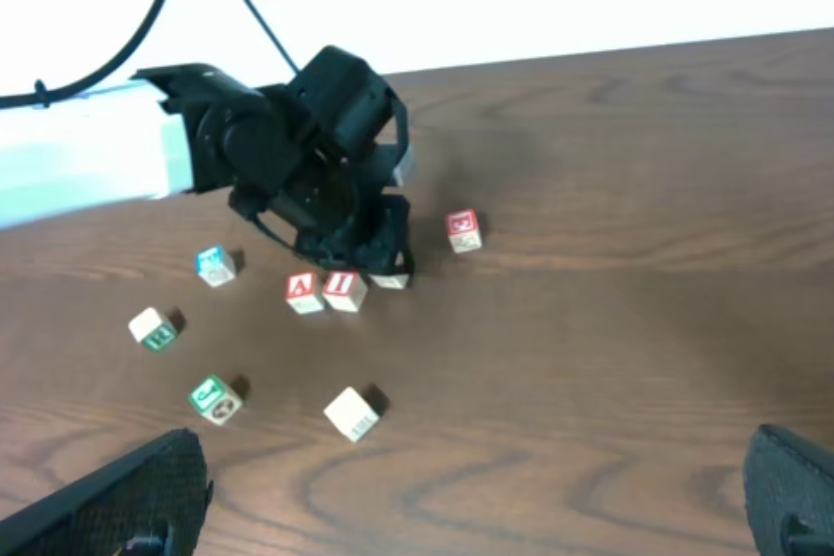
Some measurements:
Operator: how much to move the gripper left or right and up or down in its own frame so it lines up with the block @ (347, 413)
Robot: left 4.1 inches / down 9.6 inches
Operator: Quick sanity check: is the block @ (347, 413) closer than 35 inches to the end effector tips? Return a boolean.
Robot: true
